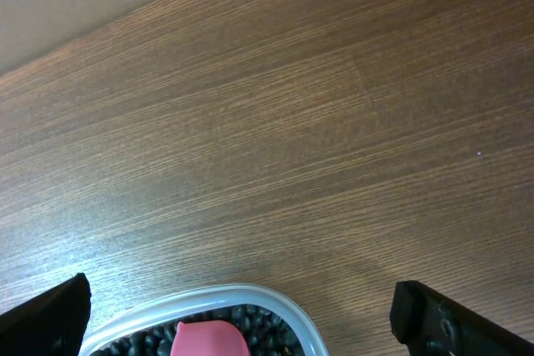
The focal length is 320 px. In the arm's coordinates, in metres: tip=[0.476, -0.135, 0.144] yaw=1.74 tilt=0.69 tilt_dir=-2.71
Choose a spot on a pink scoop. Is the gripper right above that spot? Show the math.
Pink scoop: at (208, 337)
Spot straight below the gripper: (289, 270)
Offset right in the picture ≈ -0.043 m
Offset up in the picture ≈ -0.036 m
Picture right, in the arm's axes = (cos(yaw), sin(yaw)) = (cos(1.74), sin(1.74)) = (-0.168, 0.986)
Picture up, in the arm's axes = (-sin(yaw), cos(yaw)) = (-0.986, -0.168)
Move = offset right × picture right + offset up × picture up = -0.043 × (-0.168, 0.986) + (-0.036) × (-0.986, -0.168) = (0.043, -0.036) m
Target = tip + move = (0.476, -0.135) + (0.043, -0.036) = (0.519, -0.171) m
Length of the move = √(0.043² + (-0.036)²) = 0.056 m
Lined up (within 0.02 m)? 0.056 ≥ 0.02, so no
